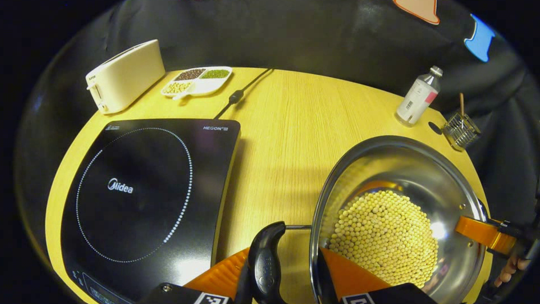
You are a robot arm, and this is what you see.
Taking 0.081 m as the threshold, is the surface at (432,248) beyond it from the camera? yes
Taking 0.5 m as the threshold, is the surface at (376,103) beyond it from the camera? no
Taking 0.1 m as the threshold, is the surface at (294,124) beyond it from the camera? yes
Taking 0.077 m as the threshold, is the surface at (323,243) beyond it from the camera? yes
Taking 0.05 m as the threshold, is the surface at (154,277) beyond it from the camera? yes
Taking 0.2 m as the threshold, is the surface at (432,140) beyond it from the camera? yes
